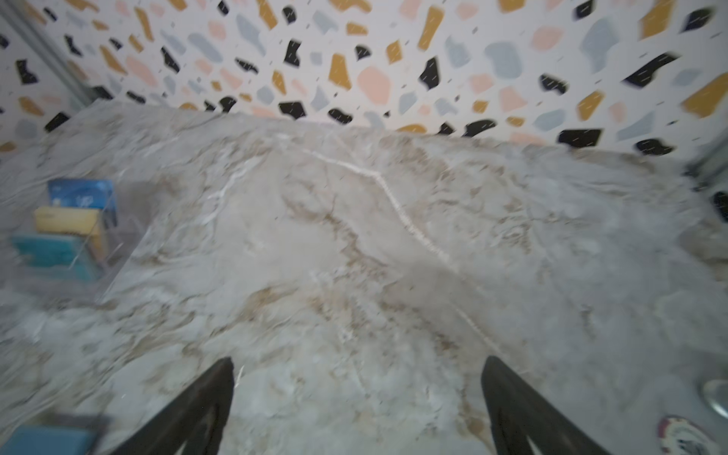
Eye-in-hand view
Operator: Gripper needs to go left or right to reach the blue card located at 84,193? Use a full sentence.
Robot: The lateral correction needed for the blue card located at 84,193 is to the left.
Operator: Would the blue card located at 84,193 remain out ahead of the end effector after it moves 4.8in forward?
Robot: yes
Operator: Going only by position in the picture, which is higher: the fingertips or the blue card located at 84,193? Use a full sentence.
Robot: The blue card located at 84,193 is higher in the picture.
